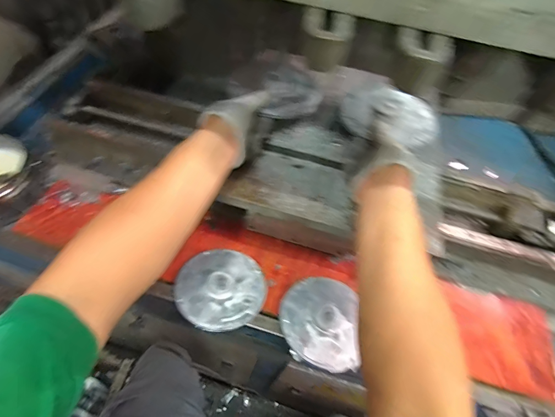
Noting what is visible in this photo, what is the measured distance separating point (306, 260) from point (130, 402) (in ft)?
1.325

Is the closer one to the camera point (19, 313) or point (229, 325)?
point (19, 313)

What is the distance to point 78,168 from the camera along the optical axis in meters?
0.620

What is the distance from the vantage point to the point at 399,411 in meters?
0.279

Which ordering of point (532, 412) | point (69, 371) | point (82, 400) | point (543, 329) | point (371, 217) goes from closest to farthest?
point (69, 371), point (371, 217), point (532, 412), point (543, 329), point (82, 400)

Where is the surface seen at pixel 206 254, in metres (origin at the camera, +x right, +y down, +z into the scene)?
(-0.122, 0.078, 0.555)

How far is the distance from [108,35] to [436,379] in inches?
41.15

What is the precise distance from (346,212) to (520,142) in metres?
0.753

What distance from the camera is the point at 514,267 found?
23.17 inches

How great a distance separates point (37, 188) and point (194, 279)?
14.27 inches

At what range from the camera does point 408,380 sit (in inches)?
11.21

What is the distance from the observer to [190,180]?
36.3 cm

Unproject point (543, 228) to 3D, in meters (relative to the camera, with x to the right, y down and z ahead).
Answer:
(0.463, 0.035, 0.608)

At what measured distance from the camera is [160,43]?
2.697ft

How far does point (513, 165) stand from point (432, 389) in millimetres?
813

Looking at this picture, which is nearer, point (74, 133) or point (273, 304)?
point (273, 304)

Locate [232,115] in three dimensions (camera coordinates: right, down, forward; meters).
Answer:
(-0.055, -0.111, 0.391)

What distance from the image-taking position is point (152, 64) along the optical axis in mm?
851

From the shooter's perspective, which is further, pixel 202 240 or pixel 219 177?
pixel 202 240

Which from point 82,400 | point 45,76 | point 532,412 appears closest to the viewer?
point 532,412

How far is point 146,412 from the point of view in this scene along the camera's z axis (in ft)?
1.814

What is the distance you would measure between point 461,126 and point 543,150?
0.210m

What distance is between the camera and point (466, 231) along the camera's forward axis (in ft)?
1.911
